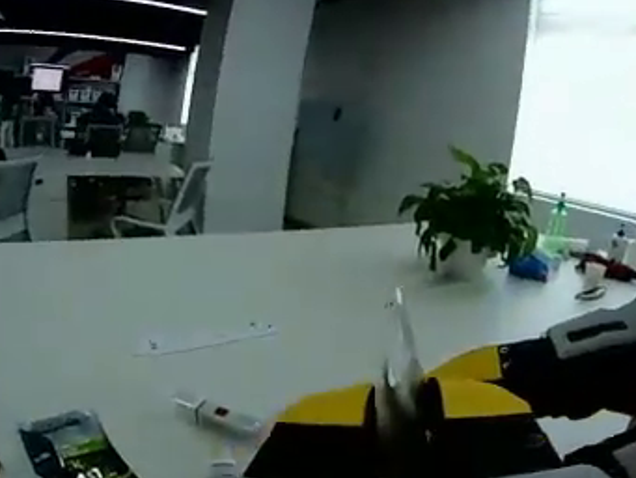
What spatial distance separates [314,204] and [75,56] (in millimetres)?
4787

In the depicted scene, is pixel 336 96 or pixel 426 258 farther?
pixel 336 96

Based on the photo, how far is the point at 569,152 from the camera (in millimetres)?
2072

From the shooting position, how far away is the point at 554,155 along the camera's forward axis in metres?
2.15

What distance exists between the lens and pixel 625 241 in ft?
3.88

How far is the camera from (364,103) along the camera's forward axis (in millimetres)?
3458

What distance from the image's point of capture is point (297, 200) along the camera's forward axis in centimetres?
429.4

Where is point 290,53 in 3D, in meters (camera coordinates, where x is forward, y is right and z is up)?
(2.947, -0.274, 1.478)

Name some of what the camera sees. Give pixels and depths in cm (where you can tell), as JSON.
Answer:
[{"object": "white table", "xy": [73, 310], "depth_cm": 65.6}, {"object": "green sachet", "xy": [82, 462]}, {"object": "flat strip", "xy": [204, 338], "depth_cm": 66.4}, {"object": "potted plant", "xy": [474, 217], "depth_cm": 98.8}, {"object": "slim white pen-like tube", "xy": [215, 415], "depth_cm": 44.3}]

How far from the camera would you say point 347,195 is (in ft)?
12.11

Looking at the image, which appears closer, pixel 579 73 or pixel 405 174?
pixel 579 73

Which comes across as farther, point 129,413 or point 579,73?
point 579,73

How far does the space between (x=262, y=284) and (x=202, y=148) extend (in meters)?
2.34

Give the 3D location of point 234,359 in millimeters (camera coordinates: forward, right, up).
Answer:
(616, -142, -195)

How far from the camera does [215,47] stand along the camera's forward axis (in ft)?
9.19

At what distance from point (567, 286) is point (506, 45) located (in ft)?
6.61

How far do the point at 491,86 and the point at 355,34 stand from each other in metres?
1.70

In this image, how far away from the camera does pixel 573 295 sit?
98.7cm
